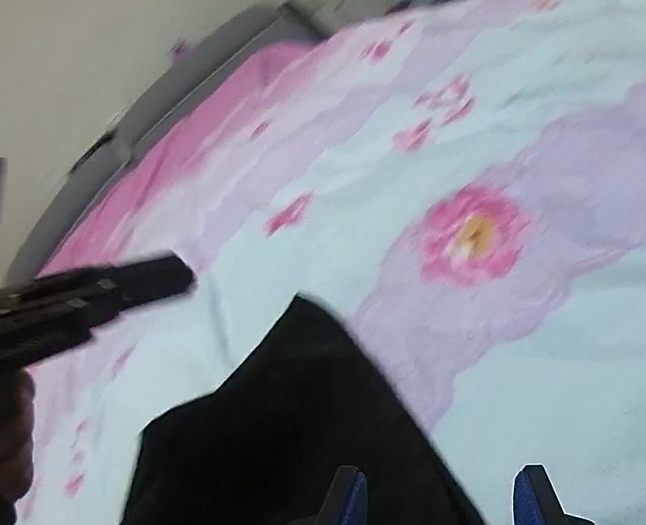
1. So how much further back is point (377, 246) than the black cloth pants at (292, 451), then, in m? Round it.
0.10
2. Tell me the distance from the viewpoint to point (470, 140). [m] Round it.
0.36
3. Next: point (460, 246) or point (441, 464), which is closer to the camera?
point (441, 464)
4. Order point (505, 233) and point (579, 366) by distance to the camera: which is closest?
point (579, 366)
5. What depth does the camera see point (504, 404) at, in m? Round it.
0.19
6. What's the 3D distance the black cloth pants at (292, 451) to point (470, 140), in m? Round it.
0.26
